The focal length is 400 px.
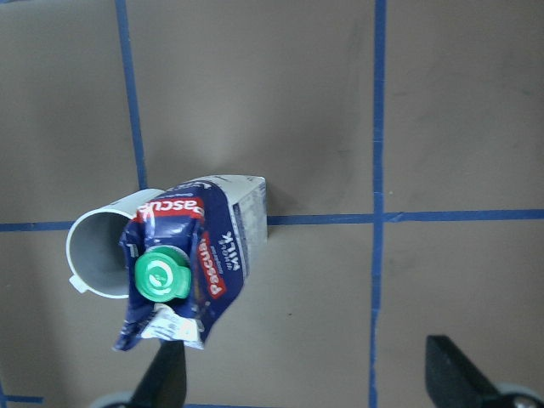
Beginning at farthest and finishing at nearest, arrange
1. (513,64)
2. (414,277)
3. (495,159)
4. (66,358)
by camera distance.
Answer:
1. (66,358)
2. (414,277)
3. (495,159)
4. (513,64)

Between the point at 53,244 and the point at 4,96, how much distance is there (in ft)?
0.549

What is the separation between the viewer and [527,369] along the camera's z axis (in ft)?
1.385

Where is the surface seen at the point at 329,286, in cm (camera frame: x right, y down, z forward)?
(6.0, 8.9, 42.5)

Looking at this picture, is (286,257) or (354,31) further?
(286,257)

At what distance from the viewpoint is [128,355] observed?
0.479m

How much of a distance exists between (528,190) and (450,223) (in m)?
0.076

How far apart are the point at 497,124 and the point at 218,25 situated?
0.902 feet

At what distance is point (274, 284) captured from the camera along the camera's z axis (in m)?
0.432

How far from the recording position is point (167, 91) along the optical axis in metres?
0.393

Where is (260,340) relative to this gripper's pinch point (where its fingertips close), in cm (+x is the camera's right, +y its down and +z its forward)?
(-2.7, 9.8, 29.2)

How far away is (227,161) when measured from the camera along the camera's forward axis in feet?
1.324

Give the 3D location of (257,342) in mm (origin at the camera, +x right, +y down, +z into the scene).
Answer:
(-18, 158, 453)

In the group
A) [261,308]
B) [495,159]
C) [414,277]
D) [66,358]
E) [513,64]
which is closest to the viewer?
[513,64]

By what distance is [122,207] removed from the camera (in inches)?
13.33

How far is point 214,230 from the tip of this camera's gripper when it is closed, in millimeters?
122

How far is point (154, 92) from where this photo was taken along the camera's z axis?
39.4cm

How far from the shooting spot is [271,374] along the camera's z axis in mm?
462

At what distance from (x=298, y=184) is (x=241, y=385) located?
25.4 cm

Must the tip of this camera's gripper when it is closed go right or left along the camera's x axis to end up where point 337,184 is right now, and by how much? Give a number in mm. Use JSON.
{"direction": "right", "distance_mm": 52}

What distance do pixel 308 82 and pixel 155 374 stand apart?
0.312m

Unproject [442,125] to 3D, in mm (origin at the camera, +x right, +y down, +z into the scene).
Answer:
(158, -74, 370)

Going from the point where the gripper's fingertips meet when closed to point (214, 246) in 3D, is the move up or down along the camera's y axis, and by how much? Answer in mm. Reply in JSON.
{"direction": "up", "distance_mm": 29}

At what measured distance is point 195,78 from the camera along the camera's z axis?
0.386 m

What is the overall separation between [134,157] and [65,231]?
12.4cm

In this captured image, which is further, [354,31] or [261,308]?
[261,308]

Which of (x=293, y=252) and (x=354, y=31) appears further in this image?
(x=293, y=252)
